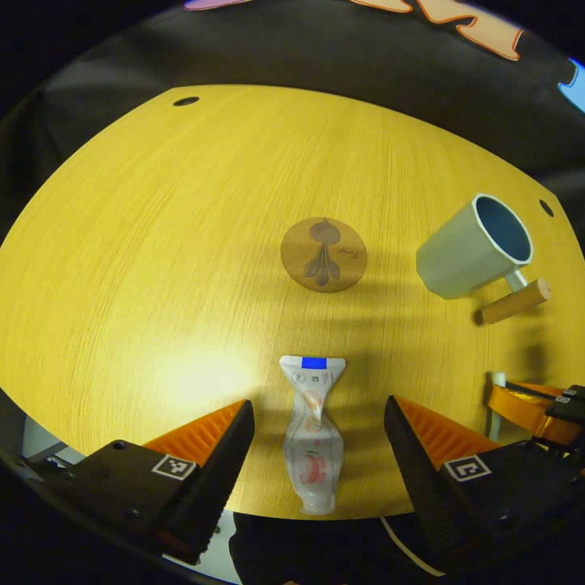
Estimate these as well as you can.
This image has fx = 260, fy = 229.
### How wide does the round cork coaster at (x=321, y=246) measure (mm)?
82 millimetres

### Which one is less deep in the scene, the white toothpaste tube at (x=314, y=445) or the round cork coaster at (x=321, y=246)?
the white toothpaste tube

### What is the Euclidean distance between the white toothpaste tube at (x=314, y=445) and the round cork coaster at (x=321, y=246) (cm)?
19.1 centimetres

